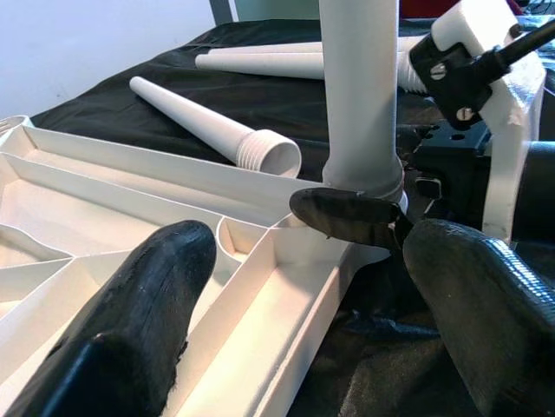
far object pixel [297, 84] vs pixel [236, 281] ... pixel [297, 84]
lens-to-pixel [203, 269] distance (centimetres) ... 9.1
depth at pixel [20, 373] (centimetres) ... 17.4
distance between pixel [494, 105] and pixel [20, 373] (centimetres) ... 24.2
